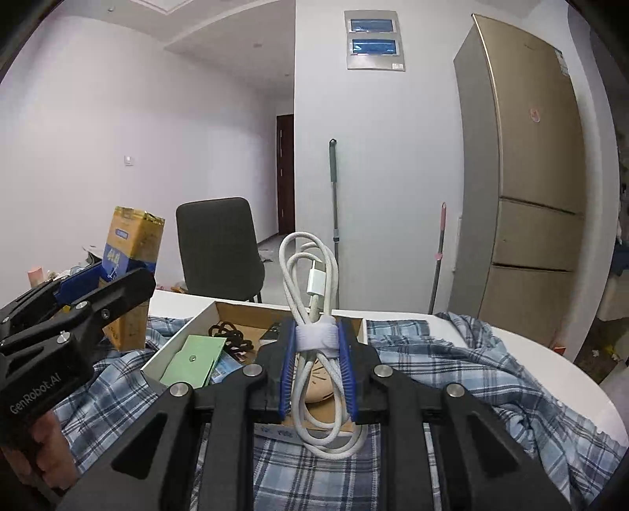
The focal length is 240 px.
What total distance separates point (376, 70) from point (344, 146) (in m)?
0.520

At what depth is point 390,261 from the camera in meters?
1.336

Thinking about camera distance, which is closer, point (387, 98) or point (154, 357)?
point (154, 357)

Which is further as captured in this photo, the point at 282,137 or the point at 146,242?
the point at 282,137

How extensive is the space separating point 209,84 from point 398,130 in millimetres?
2243

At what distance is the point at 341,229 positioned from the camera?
4.449 ft

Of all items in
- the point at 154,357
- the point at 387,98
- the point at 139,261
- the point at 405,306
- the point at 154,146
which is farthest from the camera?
the point at 154,146

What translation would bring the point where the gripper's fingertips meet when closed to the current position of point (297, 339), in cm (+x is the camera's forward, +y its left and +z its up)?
(-2.0, 0.9, 0.0)

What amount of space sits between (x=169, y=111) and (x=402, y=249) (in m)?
2.246

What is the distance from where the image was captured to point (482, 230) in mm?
850

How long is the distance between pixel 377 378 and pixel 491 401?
222mm

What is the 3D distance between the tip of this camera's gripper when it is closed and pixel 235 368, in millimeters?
174

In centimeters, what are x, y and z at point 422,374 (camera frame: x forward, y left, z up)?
(25.0, -13.2, -13.5)

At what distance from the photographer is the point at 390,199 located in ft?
4.047

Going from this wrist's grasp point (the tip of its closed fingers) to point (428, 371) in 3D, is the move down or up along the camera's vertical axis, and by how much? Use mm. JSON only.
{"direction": "down", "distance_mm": 96}

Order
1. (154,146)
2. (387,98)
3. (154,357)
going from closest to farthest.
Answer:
1. (154,357)
2. (387,98)
3. (154,146)

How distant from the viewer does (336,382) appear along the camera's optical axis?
0.096m

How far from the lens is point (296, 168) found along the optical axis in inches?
51.68

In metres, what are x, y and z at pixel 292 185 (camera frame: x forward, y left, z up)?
(4.025, 0.365, 1.336)

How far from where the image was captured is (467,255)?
3.380ft

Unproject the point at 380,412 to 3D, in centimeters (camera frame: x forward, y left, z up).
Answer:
(6.5, -2.2, -4.8)

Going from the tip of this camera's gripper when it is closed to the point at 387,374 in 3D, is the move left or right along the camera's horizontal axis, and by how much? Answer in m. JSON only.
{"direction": "right", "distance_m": 0.025}

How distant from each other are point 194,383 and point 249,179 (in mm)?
3373

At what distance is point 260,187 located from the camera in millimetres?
3585

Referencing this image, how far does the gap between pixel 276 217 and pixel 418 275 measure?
333.1 centimetres

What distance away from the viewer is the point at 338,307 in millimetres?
1505

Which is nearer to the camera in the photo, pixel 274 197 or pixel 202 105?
pixel 202 105
